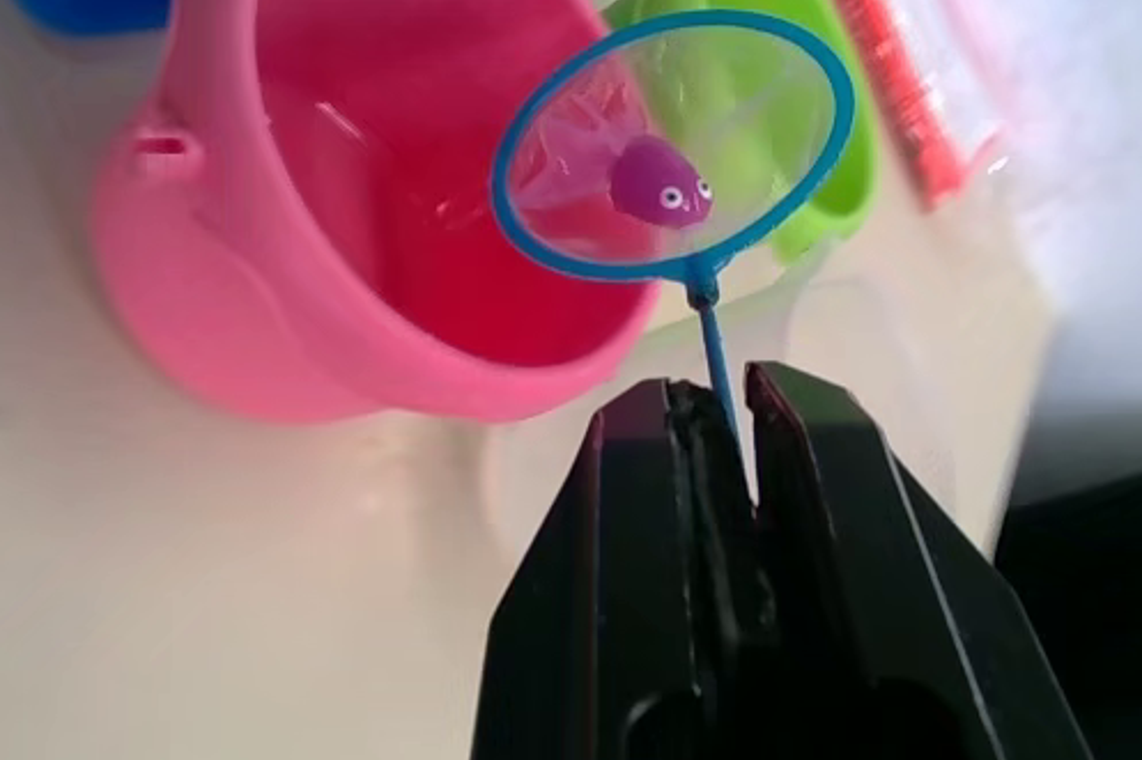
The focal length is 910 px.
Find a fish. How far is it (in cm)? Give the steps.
Position in the image: (658, 189)
Edges: (616, 162), (711, 210)
Size in pixels = √((711 − 616)² + (210 − 162)²) = 106 px
Real size ≈ 2.2 cm
Depth = focal length × real size ÷ size in pixels = 910 × 2.2 ÷ 106 = 18.9 cm
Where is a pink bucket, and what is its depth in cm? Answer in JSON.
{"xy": [306, 258], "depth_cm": 15.0}
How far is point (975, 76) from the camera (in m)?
0.64
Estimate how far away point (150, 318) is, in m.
0.18
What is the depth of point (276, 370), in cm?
18.1
